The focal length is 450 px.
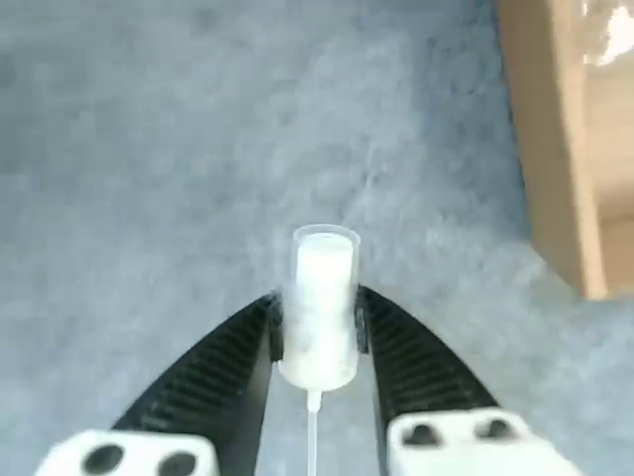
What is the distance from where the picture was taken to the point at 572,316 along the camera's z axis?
0.18 meters

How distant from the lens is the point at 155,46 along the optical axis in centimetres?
13.5

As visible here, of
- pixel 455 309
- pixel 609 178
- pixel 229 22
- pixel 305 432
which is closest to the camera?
pixel 229 22

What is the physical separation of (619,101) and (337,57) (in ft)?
0.30

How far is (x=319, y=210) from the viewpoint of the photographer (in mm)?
160

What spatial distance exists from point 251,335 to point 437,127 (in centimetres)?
8.9

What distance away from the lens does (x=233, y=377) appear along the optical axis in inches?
3.77

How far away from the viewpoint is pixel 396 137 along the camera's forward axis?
0.484 ft

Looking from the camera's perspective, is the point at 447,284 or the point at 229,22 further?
the point at 447,284

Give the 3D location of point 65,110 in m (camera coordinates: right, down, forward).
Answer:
(-0.080, -0.040, 0.144)

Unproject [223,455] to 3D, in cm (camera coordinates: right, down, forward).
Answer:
(-1.6, 3.7, 7.6)

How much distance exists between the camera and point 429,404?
8.6 cm

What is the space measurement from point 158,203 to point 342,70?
78mm

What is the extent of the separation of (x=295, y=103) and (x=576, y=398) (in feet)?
0.58

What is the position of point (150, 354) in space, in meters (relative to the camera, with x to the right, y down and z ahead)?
(-0.070, 0.051, 0.191)

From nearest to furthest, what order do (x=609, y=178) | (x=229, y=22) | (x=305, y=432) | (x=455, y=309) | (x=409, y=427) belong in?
(x=409, y=427) → (x=229, y=22) → (x=609, y=178) → (x=455, y=309) → (x=305, y=432)

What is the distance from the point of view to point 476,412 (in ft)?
0.27

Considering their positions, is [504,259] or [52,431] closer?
[504,259]

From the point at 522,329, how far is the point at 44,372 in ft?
0.67

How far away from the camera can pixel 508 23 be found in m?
0.12

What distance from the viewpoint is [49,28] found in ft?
0.43

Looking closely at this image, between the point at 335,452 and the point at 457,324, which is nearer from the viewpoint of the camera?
the point at 457,324

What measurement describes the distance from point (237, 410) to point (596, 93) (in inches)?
5.50
